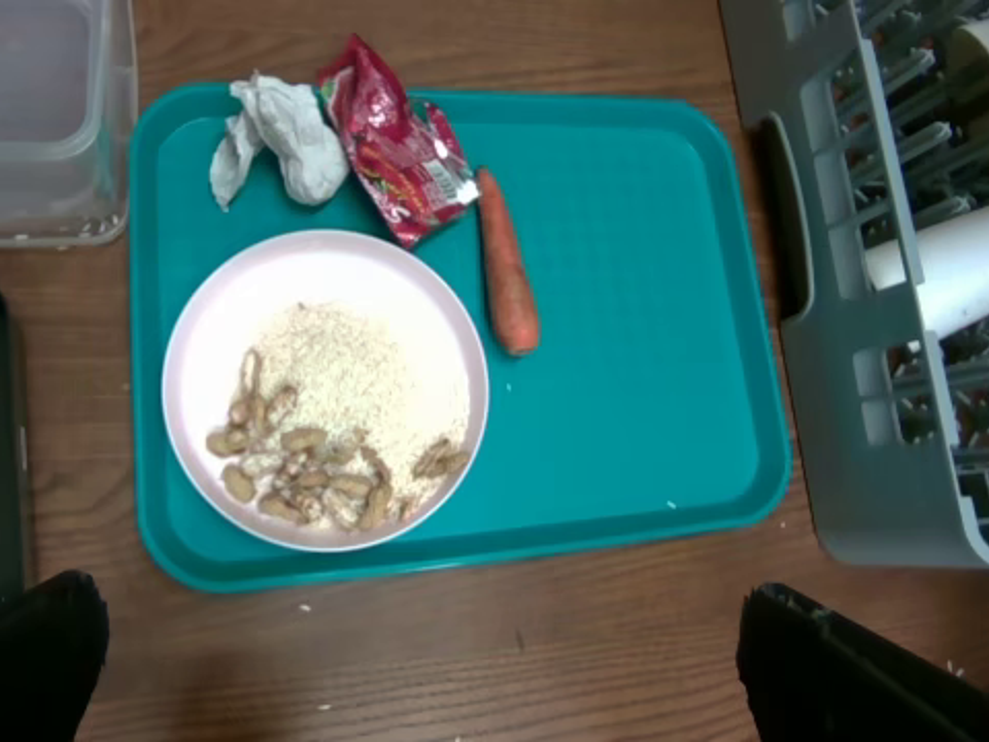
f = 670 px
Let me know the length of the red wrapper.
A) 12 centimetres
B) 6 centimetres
A
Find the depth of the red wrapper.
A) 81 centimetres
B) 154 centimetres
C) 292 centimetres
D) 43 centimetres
D
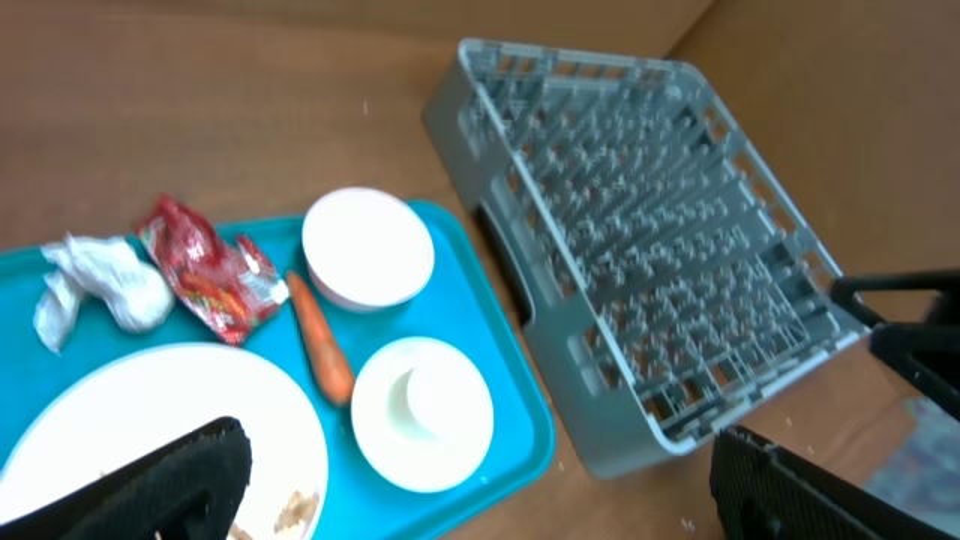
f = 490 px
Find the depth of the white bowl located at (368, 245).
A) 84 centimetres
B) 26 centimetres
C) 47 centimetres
C
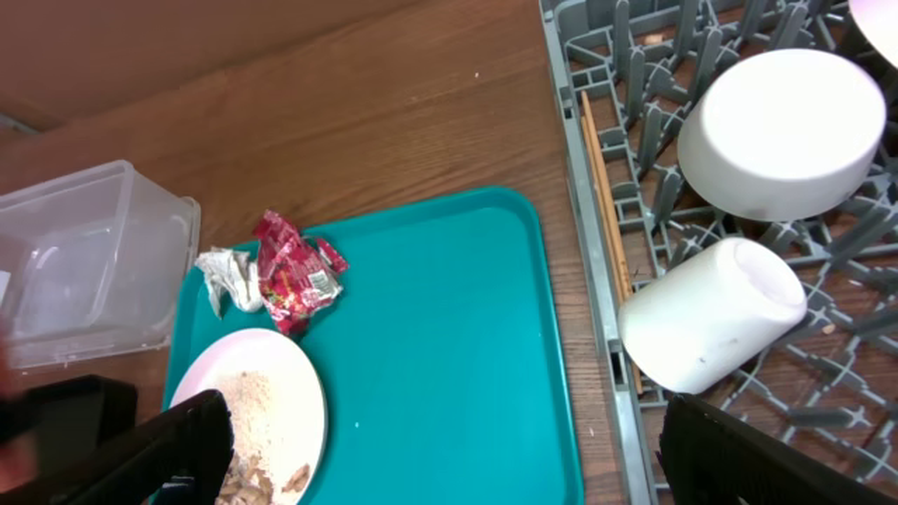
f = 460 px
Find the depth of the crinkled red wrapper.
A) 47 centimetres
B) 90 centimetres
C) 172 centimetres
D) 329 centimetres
A
